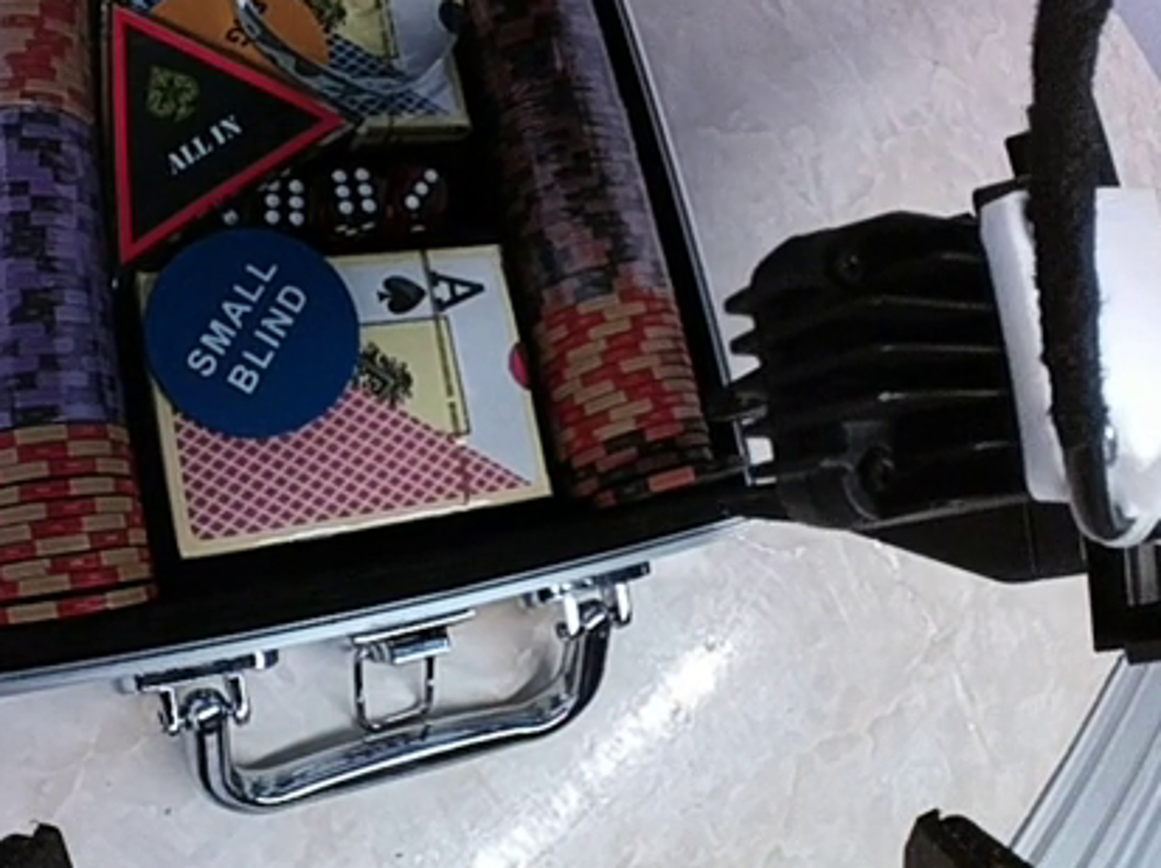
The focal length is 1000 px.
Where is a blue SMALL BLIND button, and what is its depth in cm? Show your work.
Location: (251, 330)
Endpoints: (144, 335), (358, 335)
Size in the image = 358 - 144 = 214 px
Real size ≈ 4.8 cm
Distance = focal length · real size / size in the image = 1000 · 4.8 / 214 = 22.4 cm
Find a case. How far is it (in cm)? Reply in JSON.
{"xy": [23, 669], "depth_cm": 17.7}
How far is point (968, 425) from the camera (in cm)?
10.3
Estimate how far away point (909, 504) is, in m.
0.10
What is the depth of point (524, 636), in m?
0.26
